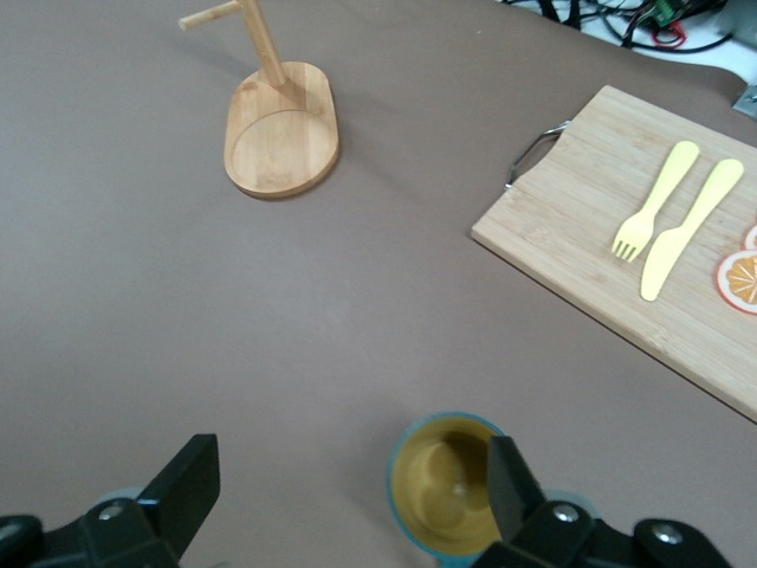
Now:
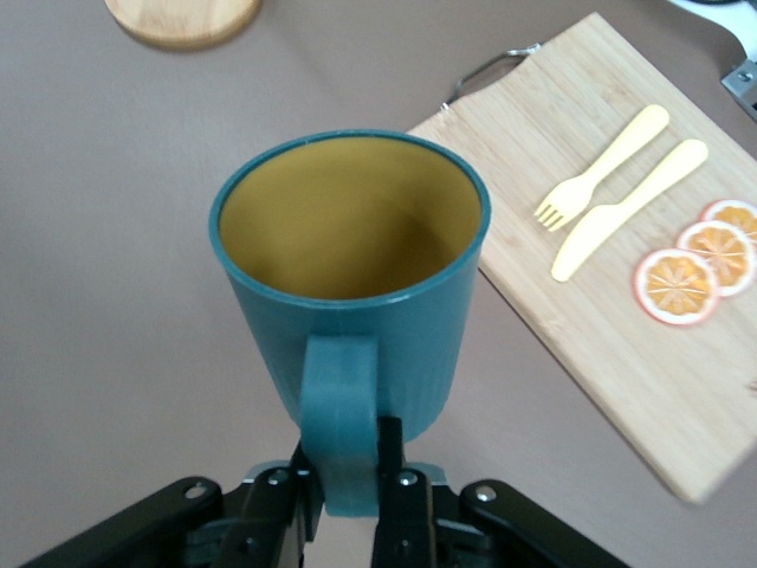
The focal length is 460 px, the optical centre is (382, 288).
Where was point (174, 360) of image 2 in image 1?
[346, 436]
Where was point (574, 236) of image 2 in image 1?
[650, 261]
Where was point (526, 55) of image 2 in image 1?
[561, 130]
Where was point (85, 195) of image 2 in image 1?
[246, 321]
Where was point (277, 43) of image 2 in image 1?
[361, 172]
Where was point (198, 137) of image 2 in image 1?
[320, 257]
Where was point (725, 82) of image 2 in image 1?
[736, 107]
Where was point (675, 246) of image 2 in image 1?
[744, 248]
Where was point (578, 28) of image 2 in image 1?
[596, 100]
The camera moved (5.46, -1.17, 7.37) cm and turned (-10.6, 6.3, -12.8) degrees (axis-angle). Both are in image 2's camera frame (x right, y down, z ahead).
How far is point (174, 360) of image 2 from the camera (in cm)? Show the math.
Same point in image 1: (346, 436)
Lens distortion: small
Without the rotation = (346, 436) rotated by (10.6, -6.3, 12.8) degrees = (275, 332)
Disparity in x = 275 - 174 = 101 px
Pixels from centre = 275 - 382 = -107 px
Depth = (focal length × move right - pixels from centre × move ahead) / disparity = (460 × 5.46 - (-107) × 7.37) / 101 = (2511.6 - (-788.59)) / 101 = 3300.19 / 101 = 32.7 cm
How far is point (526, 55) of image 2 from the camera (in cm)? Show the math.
Same point in image 1: (561, 130)
Lens distortion: small
Without the rotation = (561, 130) rotated by (10.6, -6.3, 12.8) degrees = (557, 78)
Disparity in x = 557 - 526 = 31 px
Pixels from centre = 557 - 382 = 175 px
Depth = (focal length × move right - pixels from centre × move ahead) / disparity = (460 × 5.46 - 175 × 7.37) / 31 = (2511.6 - 1289.75) / 31 = 1221.85 / 31 = 39.4 cm
